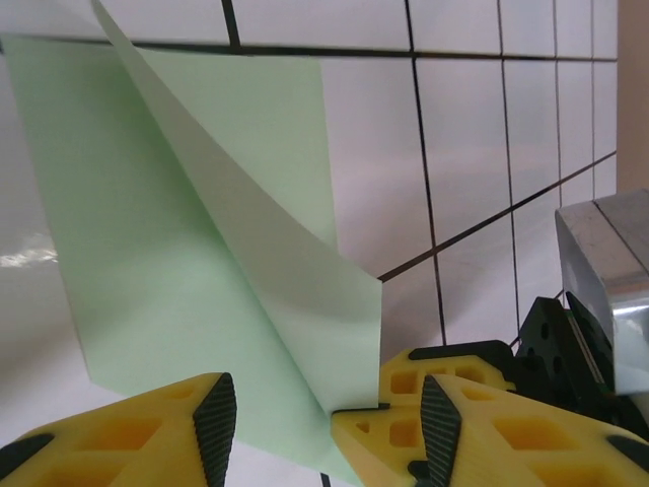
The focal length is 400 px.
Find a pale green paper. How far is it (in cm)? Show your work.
Location: (167, 309)
Edges: (75, 320), (220, 235)
Size in the image = √((220 − 75)² + (320 − 235)²) = 168 px
True size ≈ 4.7 cm
Depth = focal length × true size ÷ size in the image = 400 × 4.7 ÷ 168 = 11.2 cm
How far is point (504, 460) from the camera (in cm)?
5.7
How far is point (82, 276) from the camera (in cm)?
10.5
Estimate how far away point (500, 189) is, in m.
0.266
